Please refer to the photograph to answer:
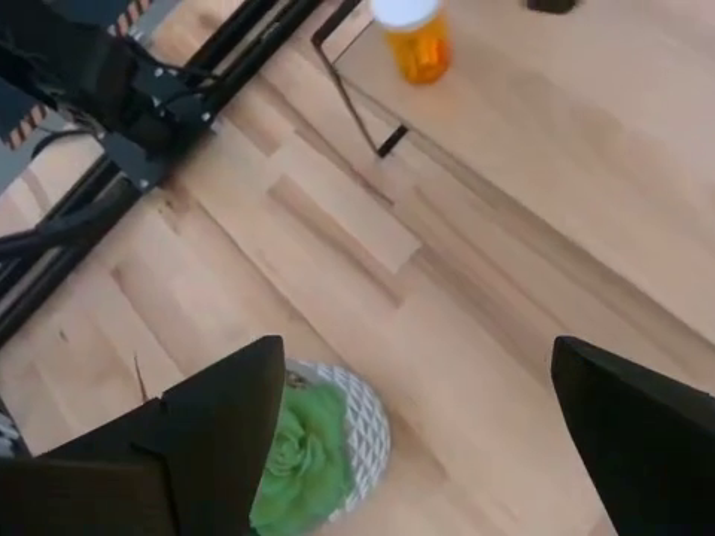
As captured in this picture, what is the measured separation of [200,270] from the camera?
54.8 cm

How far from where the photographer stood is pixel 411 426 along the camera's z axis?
1.428 feet

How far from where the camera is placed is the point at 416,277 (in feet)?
1.54

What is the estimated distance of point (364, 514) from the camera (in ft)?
1.41

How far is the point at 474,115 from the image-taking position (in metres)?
0.33

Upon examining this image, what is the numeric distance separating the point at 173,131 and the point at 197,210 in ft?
0.32

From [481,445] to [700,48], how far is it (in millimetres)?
333

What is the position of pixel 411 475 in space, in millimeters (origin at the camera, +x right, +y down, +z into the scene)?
(48, 183, 425)

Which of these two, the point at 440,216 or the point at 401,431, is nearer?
the point at 401,431

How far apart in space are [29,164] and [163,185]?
0.766 ft

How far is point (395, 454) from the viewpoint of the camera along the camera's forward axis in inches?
17.08

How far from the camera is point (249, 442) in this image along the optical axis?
86 mm

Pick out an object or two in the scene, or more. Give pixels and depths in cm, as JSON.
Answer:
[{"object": "orange bottle", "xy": [416, 42], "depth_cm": 30.8}]

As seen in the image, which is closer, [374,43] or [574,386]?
[574,386]

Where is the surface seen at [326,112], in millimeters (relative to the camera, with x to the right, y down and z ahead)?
(-34, -175, 550)

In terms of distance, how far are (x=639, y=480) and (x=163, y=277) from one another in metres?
0.56

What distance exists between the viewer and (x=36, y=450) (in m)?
0.56
